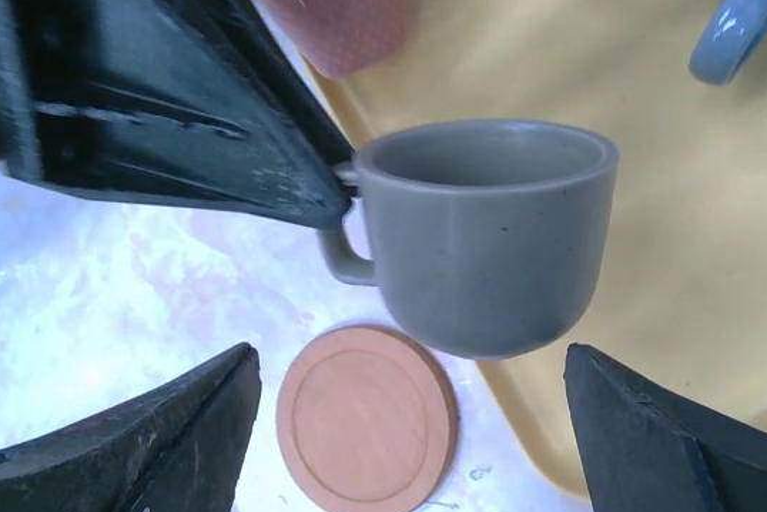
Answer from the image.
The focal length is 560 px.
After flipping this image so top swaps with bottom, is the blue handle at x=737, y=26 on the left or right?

Right.

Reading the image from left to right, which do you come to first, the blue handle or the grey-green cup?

The grey-green cup.

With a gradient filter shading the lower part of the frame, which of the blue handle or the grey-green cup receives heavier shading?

The grey-green cup.

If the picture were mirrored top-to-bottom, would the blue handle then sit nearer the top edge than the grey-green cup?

No.

